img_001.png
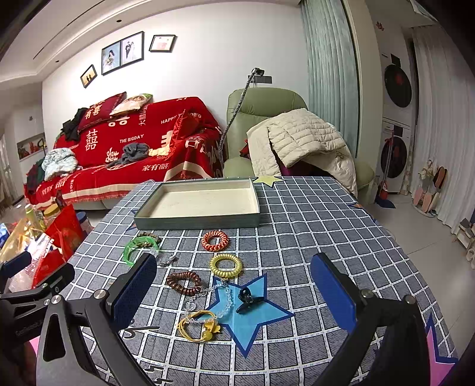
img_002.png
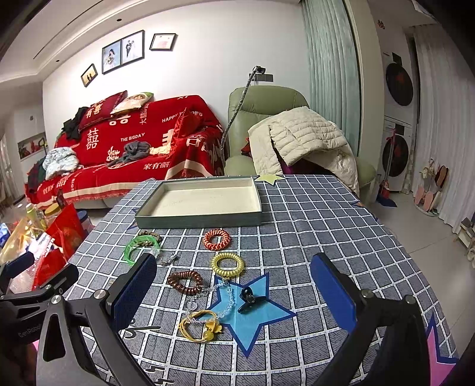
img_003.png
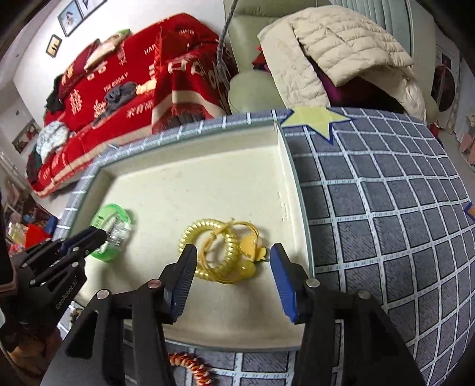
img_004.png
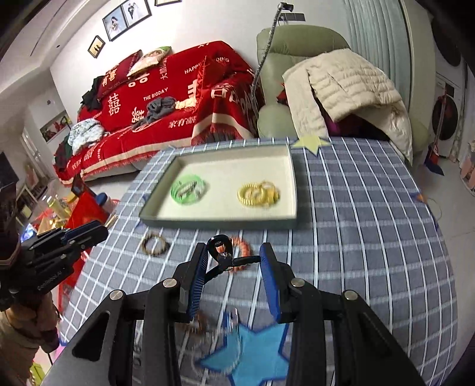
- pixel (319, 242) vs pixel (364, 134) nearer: pixel (319, 242)
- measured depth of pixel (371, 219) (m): 0.24
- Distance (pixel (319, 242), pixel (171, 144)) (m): 1.10
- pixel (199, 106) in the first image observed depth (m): 1.59
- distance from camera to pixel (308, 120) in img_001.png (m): 0.84
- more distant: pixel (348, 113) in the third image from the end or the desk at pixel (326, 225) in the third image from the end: pixel (348, 113) in the third image from the end
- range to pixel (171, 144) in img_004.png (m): 1.10
